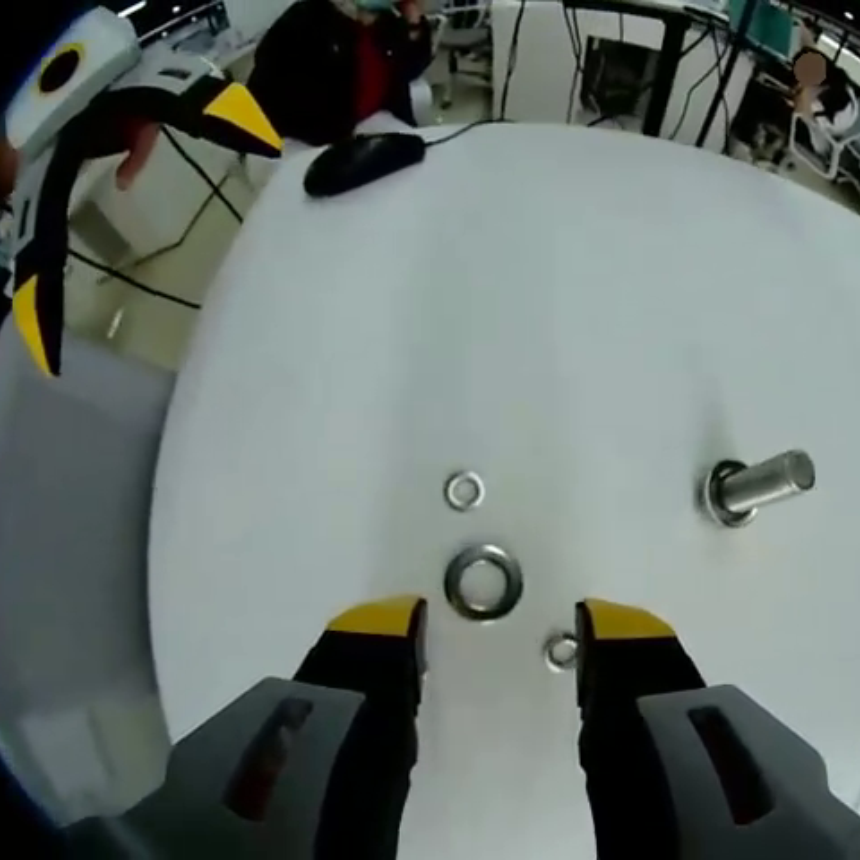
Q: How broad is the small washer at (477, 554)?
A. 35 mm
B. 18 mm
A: A. 35 mm
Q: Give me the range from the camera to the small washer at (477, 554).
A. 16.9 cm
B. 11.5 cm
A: A. 16.9 cm
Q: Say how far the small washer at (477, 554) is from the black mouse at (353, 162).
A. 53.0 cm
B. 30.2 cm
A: B. 30.2 cm
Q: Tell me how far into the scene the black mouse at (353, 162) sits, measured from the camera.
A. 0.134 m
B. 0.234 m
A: B. 0.234 m
